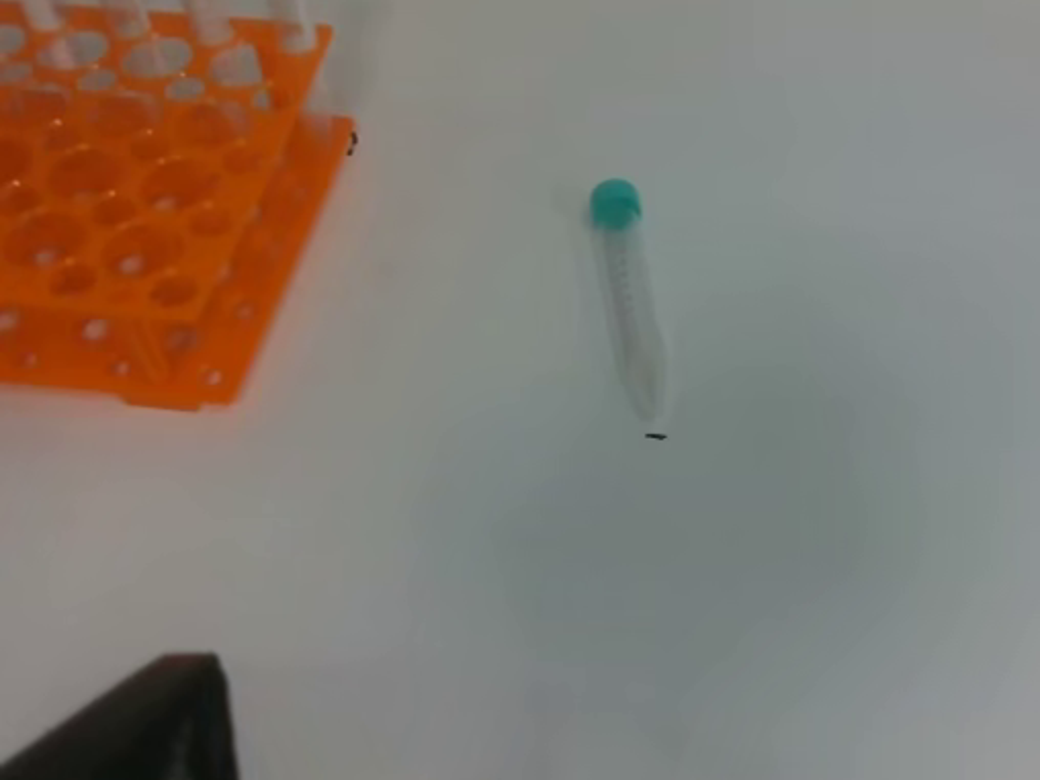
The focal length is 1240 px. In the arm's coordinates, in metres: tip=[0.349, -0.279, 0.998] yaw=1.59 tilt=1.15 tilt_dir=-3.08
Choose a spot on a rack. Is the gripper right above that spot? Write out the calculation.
Rack: at (144, 232)
Going straight down, the gripper lands: below the image
Error right in the image ~ -0.191 m
Error up in the image ~ 0.302 m
Image right, in the arm's axes = (cos(yaw), sin(yaw)) = (cos(1.59), sin(1.59)) = (-0.019, 1.000)
Image up, in the arm's axes = (-sin(yaw), cos(yaw)) = (-1.000, -0.019)
Move = error right * image right + error up * image up = -0.191 * (-0.019, 1.000) + 0.302 * (-1.000, -0.019) = (-0.298, -0.197) m
Goal = tip + move = (0.349, -0.279) + (-0.298, -0.197) = (0.051, -0.476) m
Distance to move = sqrt((-0.298)**2 + (-0.197)**2) = 0.357 m
Lined up (within 0.02 m)? 0.357 >= 0.02, so no
